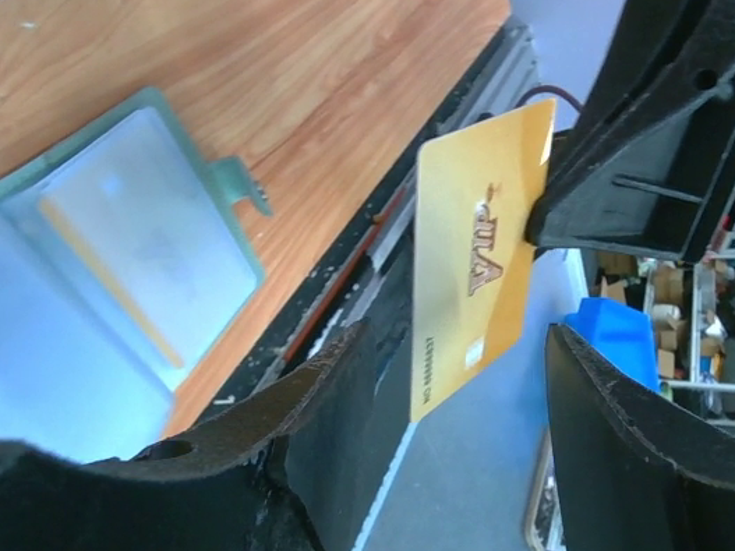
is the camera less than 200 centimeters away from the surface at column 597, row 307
yes
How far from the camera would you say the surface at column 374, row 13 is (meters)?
0.405 meters
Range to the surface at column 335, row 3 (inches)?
14.5 inches
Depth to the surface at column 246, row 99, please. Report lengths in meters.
0.307 meters
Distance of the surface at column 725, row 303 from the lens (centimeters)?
469.0 centimeters
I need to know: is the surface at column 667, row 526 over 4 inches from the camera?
no
